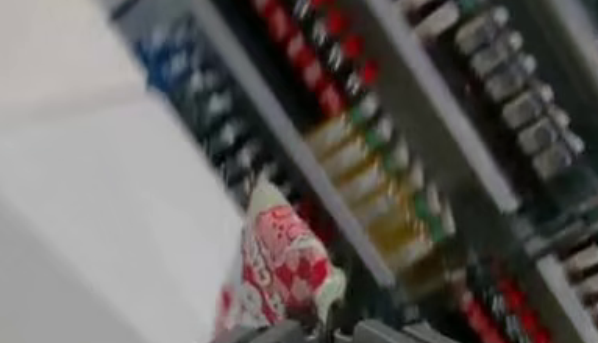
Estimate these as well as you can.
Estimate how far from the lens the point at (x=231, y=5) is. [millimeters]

The estimated depth of the point at (x=231, y=5) from the camera is 1245 millimeters.

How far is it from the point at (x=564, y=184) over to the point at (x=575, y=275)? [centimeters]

The distance of the point at (x=564, y=184) from the point at (x=575, y=275) is about 27.2 centimeters.

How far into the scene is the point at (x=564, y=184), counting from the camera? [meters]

In camera coordinates, the point at (x=564, y=184) has a depth of 1.229 meters.

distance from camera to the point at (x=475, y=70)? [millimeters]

Relative to the camera, the point at (x=475, y=70) sits at a depth of 1240 millimeters.

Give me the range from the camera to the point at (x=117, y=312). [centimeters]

The estimated depth of the point at (x=117, y=312) from the camera is 34.2 centimeters.

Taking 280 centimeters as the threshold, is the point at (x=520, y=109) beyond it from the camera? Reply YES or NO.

NO

